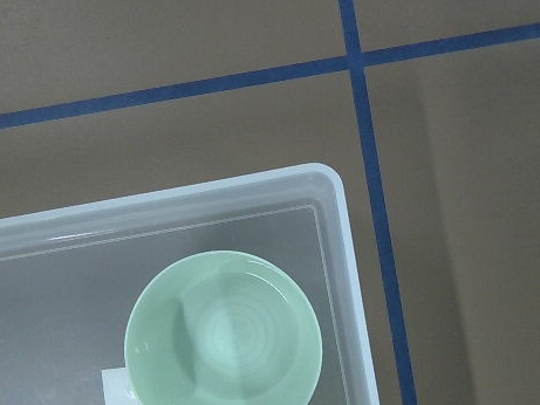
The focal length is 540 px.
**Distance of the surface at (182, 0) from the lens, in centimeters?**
~38.8 centimeters.

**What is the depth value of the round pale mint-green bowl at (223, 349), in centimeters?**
~37.1 centimeters.

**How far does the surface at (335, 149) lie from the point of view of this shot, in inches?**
~14.7 inches.

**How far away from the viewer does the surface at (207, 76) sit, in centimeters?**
~38.4 centimeters.

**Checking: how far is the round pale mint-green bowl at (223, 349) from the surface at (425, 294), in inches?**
~5.7 inches.

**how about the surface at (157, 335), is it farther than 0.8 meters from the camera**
No.

